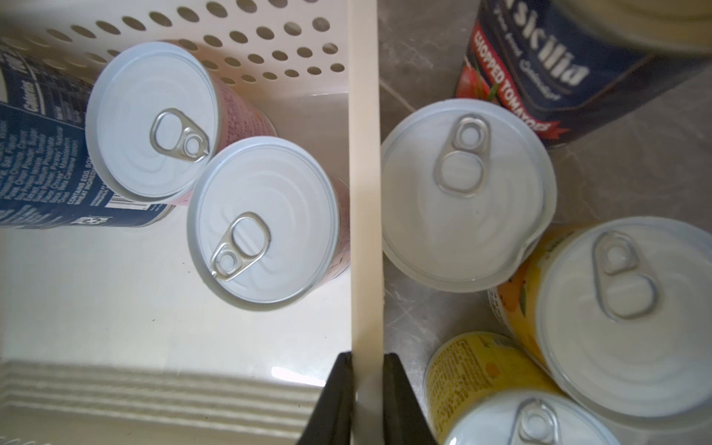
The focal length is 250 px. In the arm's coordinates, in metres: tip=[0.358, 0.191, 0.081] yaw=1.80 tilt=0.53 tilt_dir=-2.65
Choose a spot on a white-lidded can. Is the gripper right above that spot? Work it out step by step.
White-lidded can: at (468, 193)
Going straight down, the gripper lands at: (365, 367)
Gap right in the picture: about 0.040 m
Gap up in the picture: about 0.063 m
Picture right, in the arm's axes = (cos(yaw), sin(yaw)) = (cos(1.80), sin(1.80)) = (-0.227, 0.974)
Picture up, in the arm's axes = (-sin(yaw), cos(yaw)) = (-0.974, -0.227)
Move = gap right * picture right + gap up * picture up = 0.040 * (-0.227, 0.974) + 0.063 * (-0.974, -0.227) = (-0.070, 0.025) m
Goal = tip + move = (0.358, 0.191) + (-0.070, 0.025) = (0.288, 0.216) m
Length of the move = sqrt((-0.070)^2 + 0.025^2) = 0.074 m
Lined up (within 0.02 m)? 0.074 >= 0.02, so no
